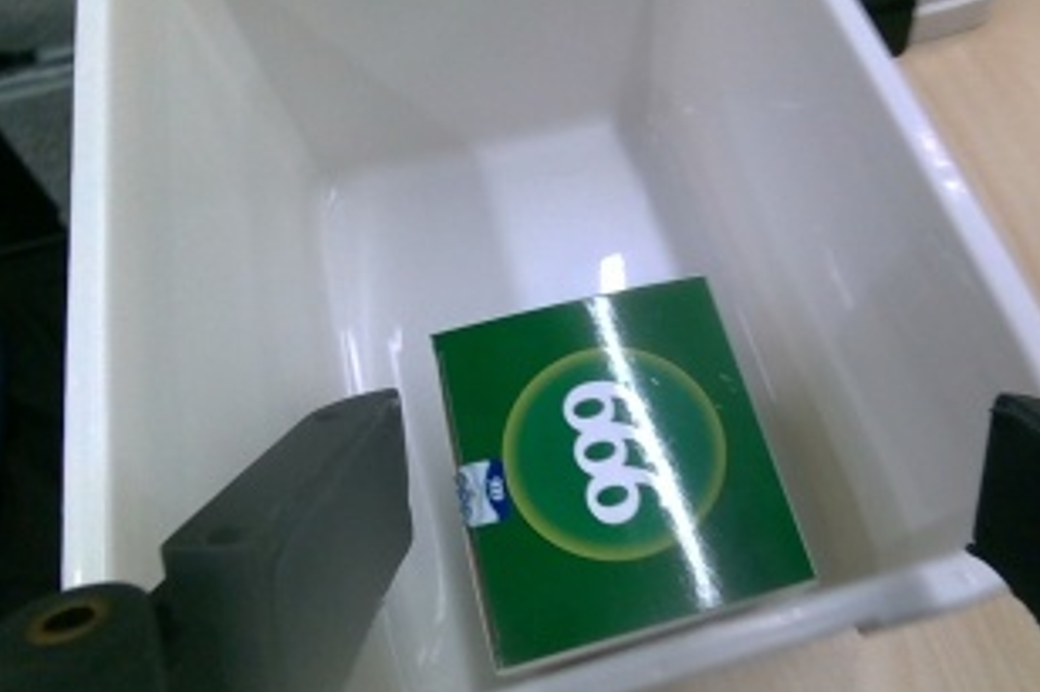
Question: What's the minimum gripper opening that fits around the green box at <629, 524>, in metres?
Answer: 0.073 metres

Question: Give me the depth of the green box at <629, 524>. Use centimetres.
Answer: 17.0 centimetres

